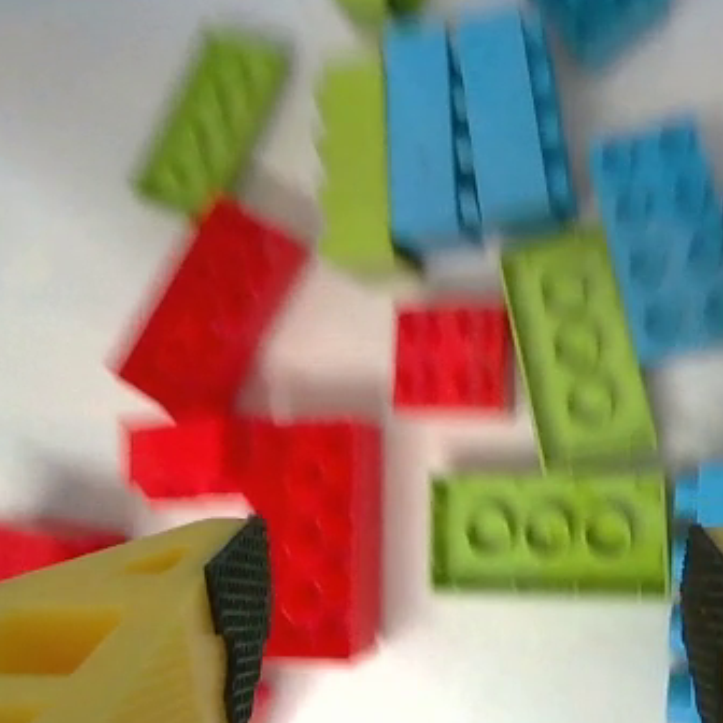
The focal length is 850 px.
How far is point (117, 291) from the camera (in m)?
0.29
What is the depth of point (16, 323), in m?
0.30
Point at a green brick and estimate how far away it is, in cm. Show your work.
Pixel: (577, 534)
Endpoints: (433, 534), (668, 534)
Size in the image = 668 − 433 = 235 px
True size ≈ 6.3 cm
Depth = focal length × true size ÷ size in the image = 850 × 6.3 ÷ 235 = 22.8 cm
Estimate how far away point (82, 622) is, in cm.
7.0
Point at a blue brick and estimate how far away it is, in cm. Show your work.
Pixel: (672, 248)
Endpoints: (642, 131), (697, 348)
Size in the image = √((697 − 642)² + (348 − 131)²) = 224 px
True size ≈ 6.3 cm
Depth = focal length × true size ÷ size in the image = 850 × 6.3 ÷ 224 = 23.9 cm
